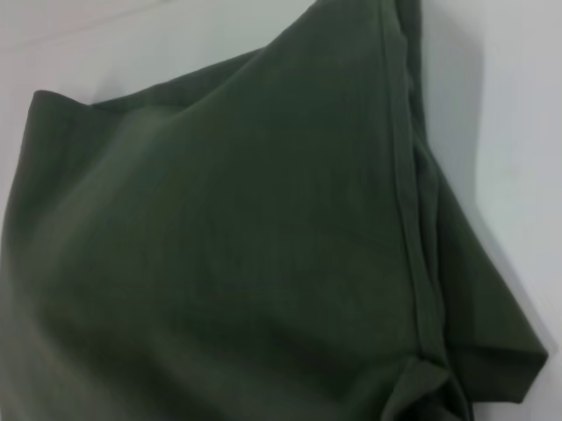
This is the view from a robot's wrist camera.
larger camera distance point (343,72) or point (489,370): point (343,72)
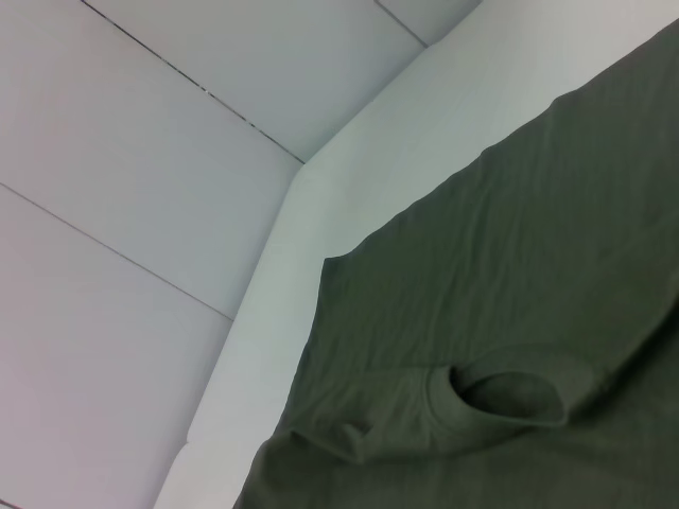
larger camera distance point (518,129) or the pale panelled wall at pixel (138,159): pale panelled wall at pixel (138,159)
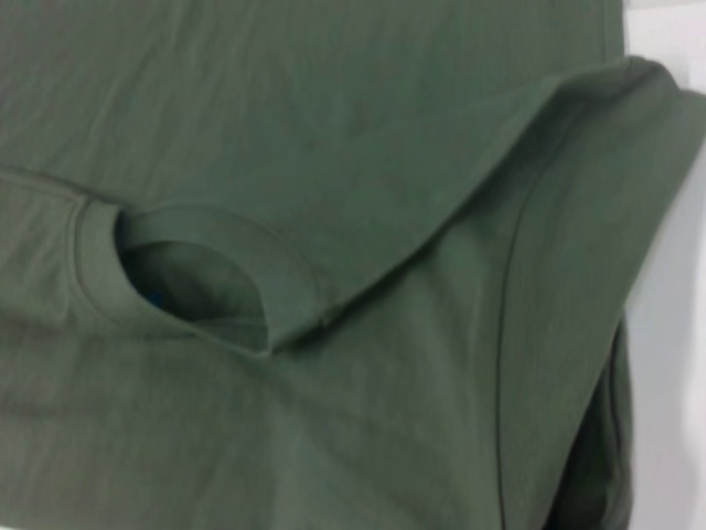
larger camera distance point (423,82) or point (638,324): point (423,82)
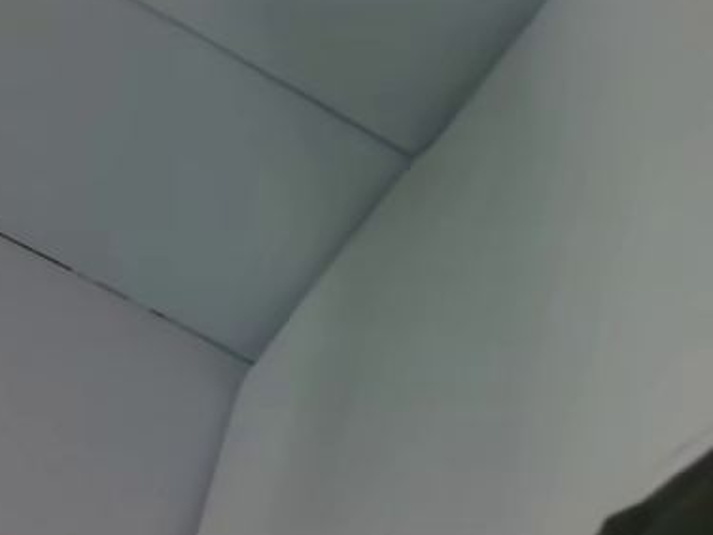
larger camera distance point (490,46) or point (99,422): point (99,422)
